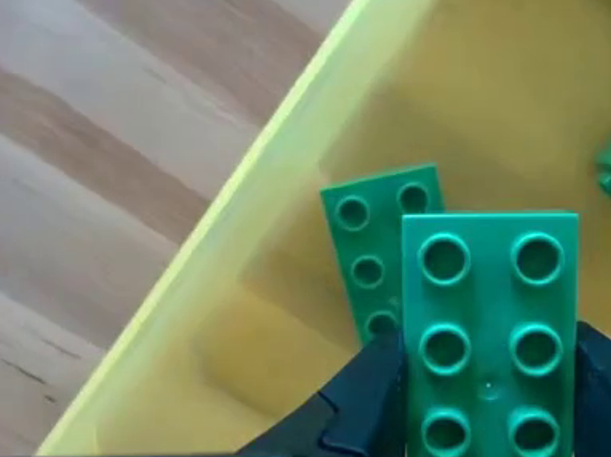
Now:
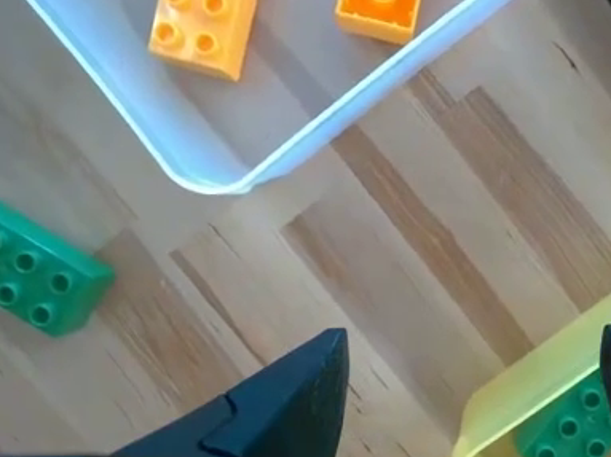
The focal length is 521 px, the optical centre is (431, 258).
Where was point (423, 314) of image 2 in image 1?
[81, 238]
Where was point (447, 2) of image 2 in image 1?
out of view
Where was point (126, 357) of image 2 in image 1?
out of view
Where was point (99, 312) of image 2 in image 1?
out of view
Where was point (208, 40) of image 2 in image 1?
out of view
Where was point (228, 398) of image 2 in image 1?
on the gripper
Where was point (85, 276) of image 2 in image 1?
out of view
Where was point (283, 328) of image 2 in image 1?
out of view
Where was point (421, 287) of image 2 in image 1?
[59, 198]
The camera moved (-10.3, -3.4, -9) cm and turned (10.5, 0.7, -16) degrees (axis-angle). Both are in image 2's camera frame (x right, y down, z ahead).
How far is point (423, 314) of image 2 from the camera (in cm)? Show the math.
Same point in image 1: (81, 238)
Lens distortion: small
Corrected for the turn = (81, 238) rotated by (-10.5, -0.7, 16) degrees = (80, 236)
Shift in x = 80 - 423 = -343 px
Pixels from centre = 80 - 431 = -351 px
Depth = (focal length * move right - pixels from centre * move ahead) / shift = (521 * (-10.3) - (-351) * (-9)) / (-343) = (-5366.3 - 3159) / (-343) = -8525.3 / (-343) = 24.9 cm
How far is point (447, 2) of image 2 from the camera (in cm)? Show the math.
Same point in image 1: out of view, so can't triangulate
Estimated depth: about 23.1 cm
